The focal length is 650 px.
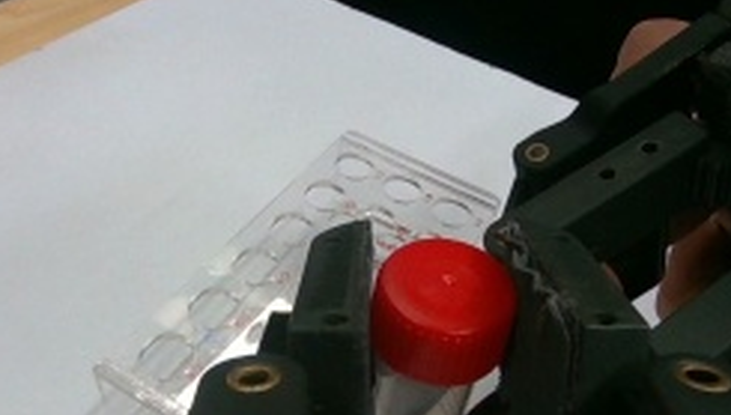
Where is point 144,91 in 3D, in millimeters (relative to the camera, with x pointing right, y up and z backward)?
(-141, 74, -424)

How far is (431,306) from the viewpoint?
8.4 centimetres

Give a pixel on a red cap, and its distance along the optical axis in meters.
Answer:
(440, 309), 0.084 meters

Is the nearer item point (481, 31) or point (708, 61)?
point (708, 61)

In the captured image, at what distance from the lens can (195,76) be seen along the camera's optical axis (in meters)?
0.444

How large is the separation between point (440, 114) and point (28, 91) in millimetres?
262

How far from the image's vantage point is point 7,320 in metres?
0.290

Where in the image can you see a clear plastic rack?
[344, 201]

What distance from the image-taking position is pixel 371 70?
47.5cm

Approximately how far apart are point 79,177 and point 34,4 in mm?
238

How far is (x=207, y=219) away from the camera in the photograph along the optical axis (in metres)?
0.350

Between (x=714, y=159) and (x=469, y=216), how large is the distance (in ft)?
0.478

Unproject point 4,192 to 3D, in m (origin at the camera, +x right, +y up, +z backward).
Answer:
(-0.190, 0.008, -0.346)

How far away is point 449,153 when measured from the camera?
1.363ft

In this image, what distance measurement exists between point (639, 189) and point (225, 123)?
0.316 m

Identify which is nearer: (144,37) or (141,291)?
(141,291)

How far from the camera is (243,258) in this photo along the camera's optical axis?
9.60 inches

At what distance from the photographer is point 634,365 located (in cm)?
6.9
